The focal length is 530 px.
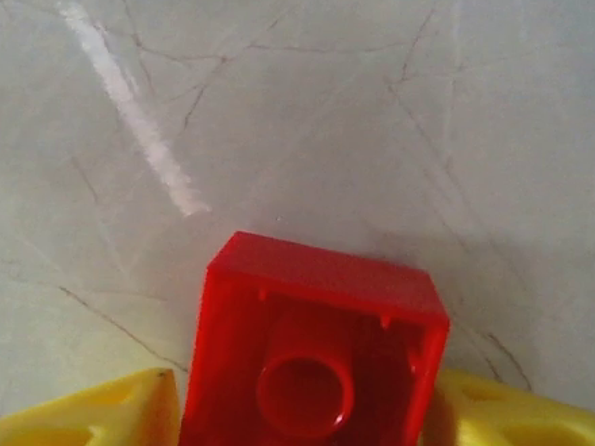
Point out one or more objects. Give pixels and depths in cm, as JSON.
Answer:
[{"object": "table", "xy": [402, 31], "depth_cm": 8.1}]

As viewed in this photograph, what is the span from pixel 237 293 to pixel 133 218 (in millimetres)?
29

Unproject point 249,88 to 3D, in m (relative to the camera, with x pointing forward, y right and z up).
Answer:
(0.085, -0.008, 0.022)

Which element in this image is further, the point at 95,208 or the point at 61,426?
the point at 95,208

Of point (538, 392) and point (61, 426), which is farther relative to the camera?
point (538, 392)

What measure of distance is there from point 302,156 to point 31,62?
48 mm

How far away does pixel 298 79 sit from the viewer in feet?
0.28

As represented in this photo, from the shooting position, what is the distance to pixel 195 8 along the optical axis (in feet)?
0.27

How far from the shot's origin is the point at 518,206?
86 millimetres

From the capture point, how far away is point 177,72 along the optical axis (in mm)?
85

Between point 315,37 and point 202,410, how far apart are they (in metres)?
0.06

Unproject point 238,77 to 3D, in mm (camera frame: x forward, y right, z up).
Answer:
(85, -10, 24)

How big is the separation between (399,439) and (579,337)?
0.04 metres

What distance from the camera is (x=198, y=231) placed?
0.09 metres

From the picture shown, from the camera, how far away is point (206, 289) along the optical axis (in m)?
0.07

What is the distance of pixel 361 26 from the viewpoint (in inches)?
3.20

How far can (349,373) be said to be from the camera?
72 mm
